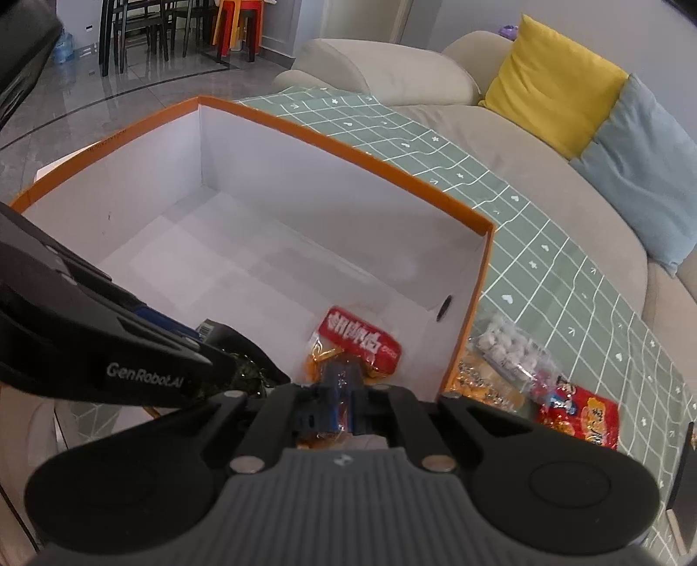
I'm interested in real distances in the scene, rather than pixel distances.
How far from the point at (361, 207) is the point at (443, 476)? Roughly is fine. The straight-line distance between the point at (443, 476) and the point at (361, 207) is 24 cm.
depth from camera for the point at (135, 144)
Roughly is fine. The photo places the point at (135, 144) at a depth of 22 cm.
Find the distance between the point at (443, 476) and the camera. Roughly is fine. Relative to the camera, the point at (443, 476) sits at a depth of 5 cm.
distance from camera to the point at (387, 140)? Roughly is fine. Along the camera's viewing axis, the point at (387, 140) is 51 cm out.
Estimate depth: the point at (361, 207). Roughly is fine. From the lens, the point at (361, 207) is about 27 cm away.
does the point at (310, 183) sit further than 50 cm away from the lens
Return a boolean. False
